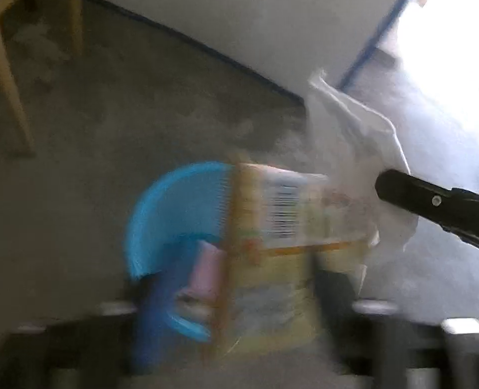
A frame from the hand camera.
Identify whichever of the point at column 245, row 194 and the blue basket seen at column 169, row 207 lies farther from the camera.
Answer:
the blue basket seen at column 169, row 207
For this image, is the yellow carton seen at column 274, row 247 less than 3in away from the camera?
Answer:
no
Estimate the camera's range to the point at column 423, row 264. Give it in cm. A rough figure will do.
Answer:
about 73cm
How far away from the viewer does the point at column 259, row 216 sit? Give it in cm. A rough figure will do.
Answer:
about 11cm
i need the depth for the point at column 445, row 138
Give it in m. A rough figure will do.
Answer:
about 1.07m
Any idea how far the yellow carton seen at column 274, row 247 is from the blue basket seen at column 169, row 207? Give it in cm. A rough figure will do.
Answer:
about 37cm
